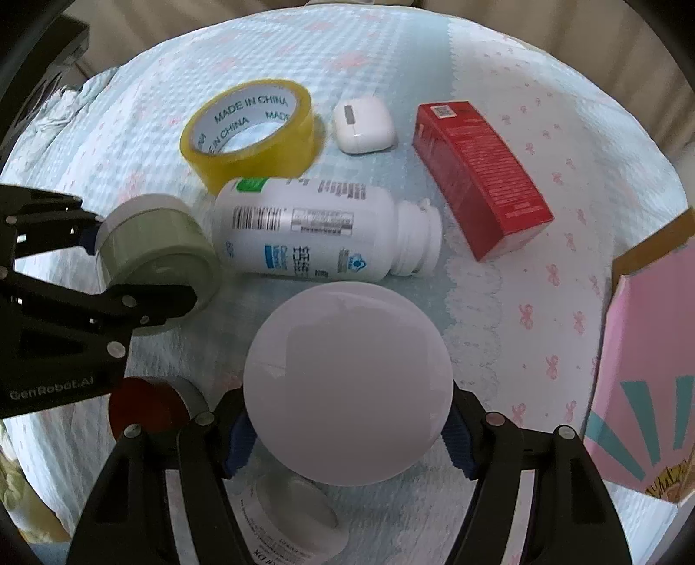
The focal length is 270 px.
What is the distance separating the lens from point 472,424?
7.1 cm

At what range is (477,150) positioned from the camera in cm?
12.4

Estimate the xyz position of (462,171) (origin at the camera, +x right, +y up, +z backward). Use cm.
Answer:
(6.3, 6.9, -12.6)

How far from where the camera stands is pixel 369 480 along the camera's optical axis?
0.071m

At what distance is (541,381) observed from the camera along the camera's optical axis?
0.395 ft

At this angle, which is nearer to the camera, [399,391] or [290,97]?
[399,391]

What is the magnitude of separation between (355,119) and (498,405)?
7.70 inches

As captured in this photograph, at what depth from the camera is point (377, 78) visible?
17.3cm

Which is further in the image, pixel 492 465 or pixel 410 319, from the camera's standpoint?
pixel 410 319

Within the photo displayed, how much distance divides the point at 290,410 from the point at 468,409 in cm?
5.9

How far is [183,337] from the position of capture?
14.2 centimetres

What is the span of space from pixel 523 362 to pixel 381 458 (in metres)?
0.105

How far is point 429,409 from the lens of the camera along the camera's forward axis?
0.075m

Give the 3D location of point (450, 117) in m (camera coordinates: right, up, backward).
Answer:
(0.064, 0.112, -0.131)

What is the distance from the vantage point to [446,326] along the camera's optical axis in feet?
0.449

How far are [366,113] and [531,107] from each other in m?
0.189
